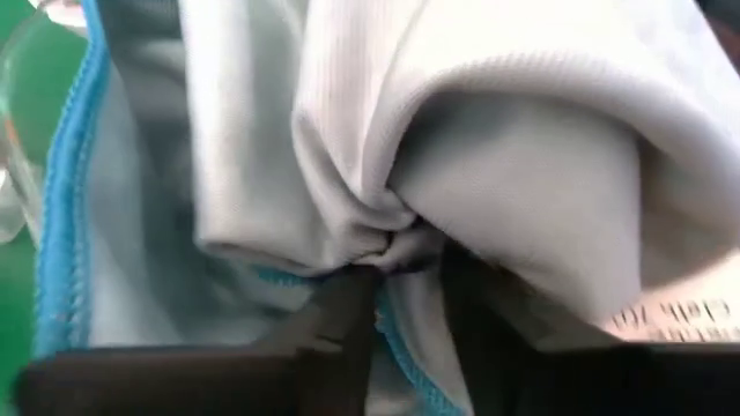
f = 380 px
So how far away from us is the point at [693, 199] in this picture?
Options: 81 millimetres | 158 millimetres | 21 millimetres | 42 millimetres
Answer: 81 millimetres
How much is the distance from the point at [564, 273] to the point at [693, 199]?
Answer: 33 millimetres.
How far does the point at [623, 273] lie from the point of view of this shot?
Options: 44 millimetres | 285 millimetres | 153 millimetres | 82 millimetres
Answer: 82 millimetres
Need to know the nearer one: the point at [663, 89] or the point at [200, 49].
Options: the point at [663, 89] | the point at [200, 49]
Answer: the point at [663, 89]
